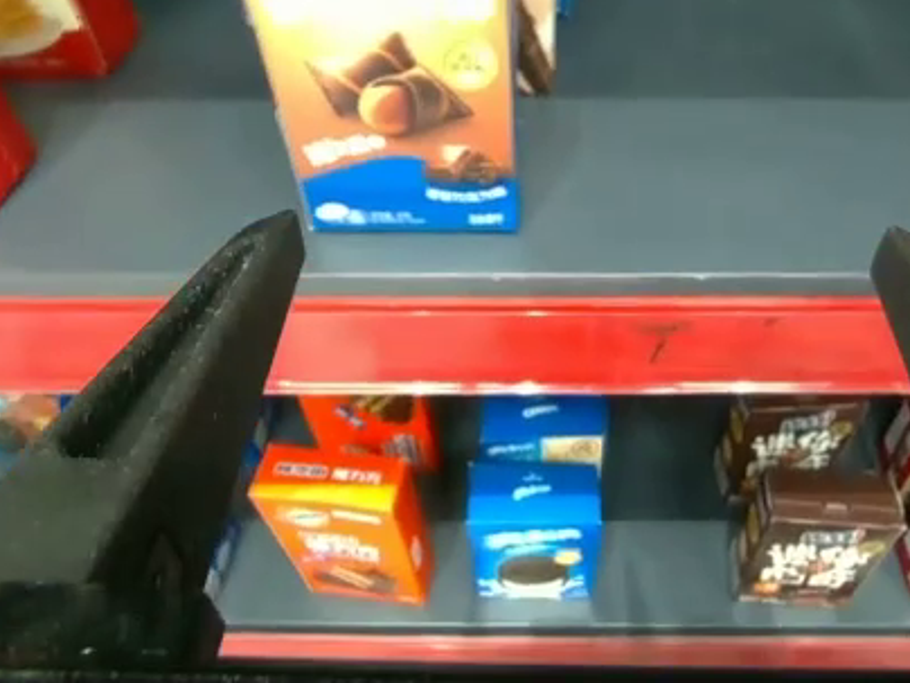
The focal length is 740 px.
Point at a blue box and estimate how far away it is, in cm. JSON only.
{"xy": [532, 524], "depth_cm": 54.6}
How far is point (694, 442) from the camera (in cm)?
71.0
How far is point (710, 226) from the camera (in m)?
0.314
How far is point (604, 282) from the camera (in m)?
0.296
